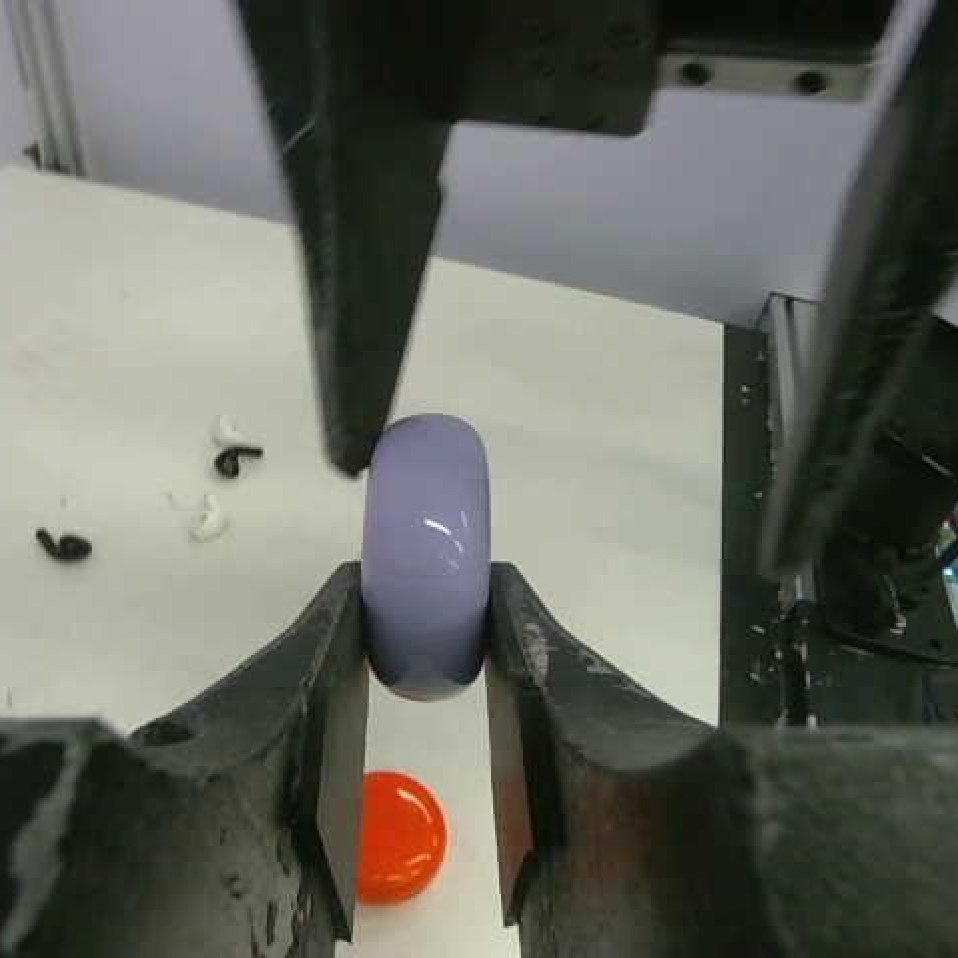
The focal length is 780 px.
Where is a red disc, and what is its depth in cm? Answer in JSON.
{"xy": [402, 819], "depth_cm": 29.6}
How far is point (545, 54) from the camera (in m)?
0.134
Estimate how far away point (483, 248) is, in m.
0.760
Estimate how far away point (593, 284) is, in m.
0.752
